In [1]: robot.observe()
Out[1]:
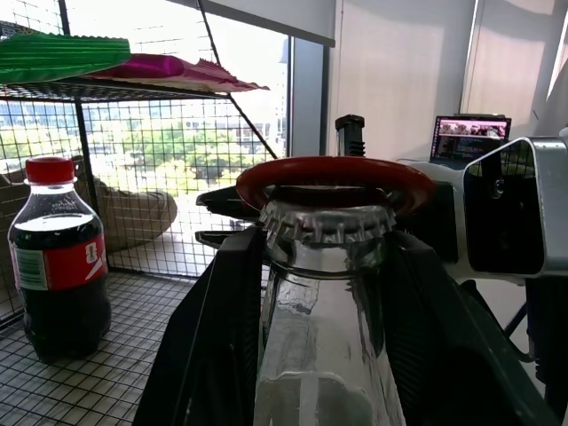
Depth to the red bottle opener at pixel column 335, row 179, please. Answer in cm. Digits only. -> 7.6
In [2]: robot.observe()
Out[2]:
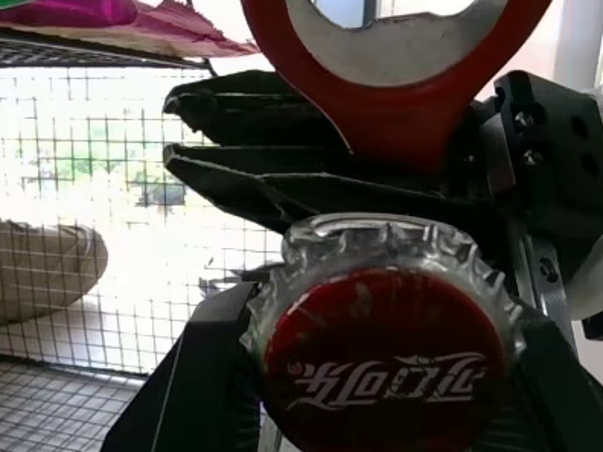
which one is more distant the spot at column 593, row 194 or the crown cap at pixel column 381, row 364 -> spot at column 593, row 194
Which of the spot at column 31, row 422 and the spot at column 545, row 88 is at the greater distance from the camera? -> spot at column 31, row 422
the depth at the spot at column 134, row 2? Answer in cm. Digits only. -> 18.7
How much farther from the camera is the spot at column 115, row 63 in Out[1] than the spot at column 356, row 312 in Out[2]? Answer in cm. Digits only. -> 8.3
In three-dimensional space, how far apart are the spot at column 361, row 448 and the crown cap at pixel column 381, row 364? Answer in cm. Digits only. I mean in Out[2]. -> 1.2
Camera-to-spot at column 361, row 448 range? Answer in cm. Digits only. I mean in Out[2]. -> 7.3
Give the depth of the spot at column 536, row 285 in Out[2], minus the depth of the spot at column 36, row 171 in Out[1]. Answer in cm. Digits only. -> -12.0
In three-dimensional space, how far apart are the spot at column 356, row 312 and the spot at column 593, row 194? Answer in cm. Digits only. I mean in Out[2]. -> 8.0
